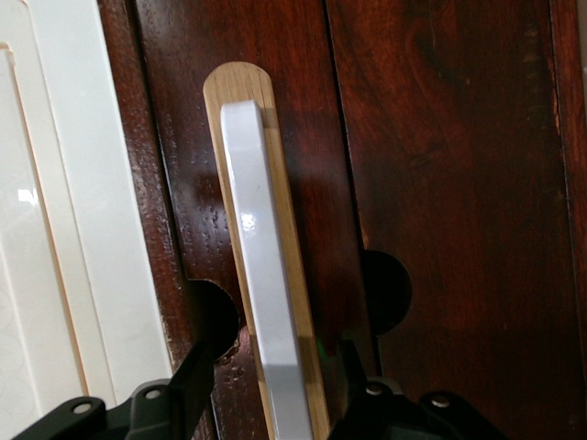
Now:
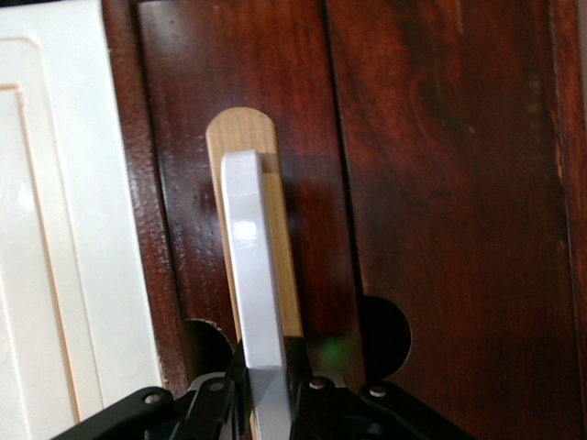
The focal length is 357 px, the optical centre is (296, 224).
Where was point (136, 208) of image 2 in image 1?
[134, 170]
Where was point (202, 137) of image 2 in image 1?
[199, 93]
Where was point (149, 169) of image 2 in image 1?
[145, 127]
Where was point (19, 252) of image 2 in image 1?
[18, 216]
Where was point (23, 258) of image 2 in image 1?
[22, 221]
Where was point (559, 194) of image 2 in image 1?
[557, 145]
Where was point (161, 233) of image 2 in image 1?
[160, 192]
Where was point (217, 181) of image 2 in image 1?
[217, 139]
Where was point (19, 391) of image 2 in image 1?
[25, 355]
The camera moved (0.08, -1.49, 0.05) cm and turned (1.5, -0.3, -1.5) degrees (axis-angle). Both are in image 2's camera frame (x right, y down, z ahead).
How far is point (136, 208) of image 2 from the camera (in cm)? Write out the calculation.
In image 1: (134, 170)
Lens distortion: small
Without the rotation = (134, 170) rotated by (-1.5, 0.3, 1.5) degrees = (138, 175)
Disparity in y = 175 - 208 = -33 px
Pixels from centre = 175 - 224 = -49 px
Depth = (focal length · move down - pixels from centre · move ahead) / disparity = (357 · (-1.49) - (-49) · 0.05) / (-33) = (-531.93 - (-2.45)) / (-33) = -529.48 / (-33) = 16.0 cm
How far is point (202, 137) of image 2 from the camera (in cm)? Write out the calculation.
In image 1: (199, 93)
Lens distortion: small
Without the rotation = (199, 93) rotated by (-1.5, 0.3, 1.5) degrees = (205, 101)
Disparity in y = 101 - 137 = -36 px
Pixels from centre = 101 - 224 = -123 px
Depth = (focal length · move down - pixels from centre · move ahead) / disparity = (357 · (-1.49) - (-123) · 0.05) / (-36) = (-531.93 - (-6.15)) / (-36) = -525.78 / (-36) = 14.6 cm
